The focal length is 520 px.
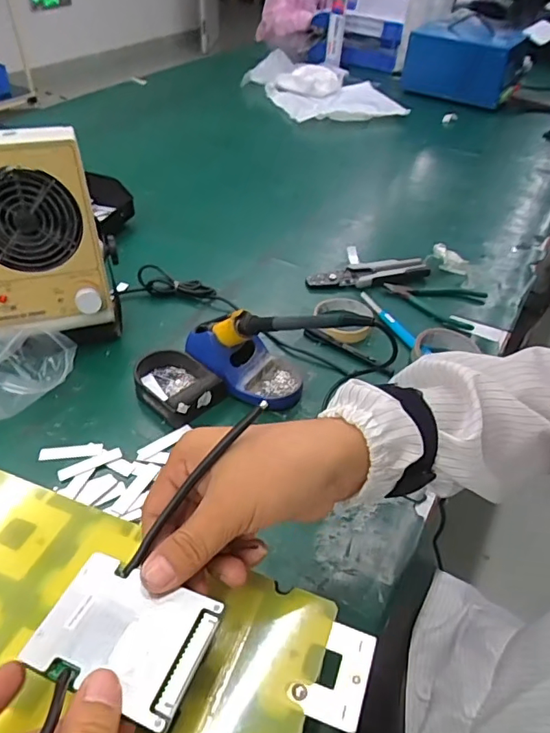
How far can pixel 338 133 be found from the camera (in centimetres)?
128.1

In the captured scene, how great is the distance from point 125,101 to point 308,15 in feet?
3.35

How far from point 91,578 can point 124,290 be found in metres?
0.54

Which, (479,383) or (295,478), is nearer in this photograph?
(295,478)

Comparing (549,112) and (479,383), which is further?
(549,112)

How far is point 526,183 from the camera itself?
1.12m

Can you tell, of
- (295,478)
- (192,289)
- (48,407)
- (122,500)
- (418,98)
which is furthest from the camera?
(418,98)

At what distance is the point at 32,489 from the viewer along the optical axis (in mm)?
355

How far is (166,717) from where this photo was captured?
0.736ft

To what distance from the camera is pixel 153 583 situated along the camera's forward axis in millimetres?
261

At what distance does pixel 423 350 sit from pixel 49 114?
107.9 cm

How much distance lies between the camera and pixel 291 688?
269 mm

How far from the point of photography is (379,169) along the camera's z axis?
1174 millimetres

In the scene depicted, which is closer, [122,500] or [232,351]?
[122,500]

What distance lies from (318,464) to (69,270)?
0.44m

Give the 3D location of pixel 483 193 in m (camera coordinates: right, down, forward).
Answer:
(0.429, -0.355, 1.071)

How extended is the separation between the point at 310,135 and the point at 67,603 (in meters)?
1.22

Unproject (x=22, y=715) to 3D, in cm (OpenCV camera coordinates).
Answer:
(-12.7, 17.6, 25.8)

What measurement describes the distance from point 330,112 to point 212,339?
0.94 m

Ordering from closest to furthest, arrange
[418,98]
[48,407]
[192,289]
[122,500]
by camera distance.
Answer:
[122,500] < [48,407] < [192,289] < [418,98]

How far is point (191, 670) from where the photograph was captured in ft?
0.79

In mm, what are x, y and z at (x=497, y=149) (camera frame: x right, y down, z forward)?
(526, -513, 1231)

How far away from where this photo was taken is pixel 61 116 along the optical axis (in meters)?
1.25
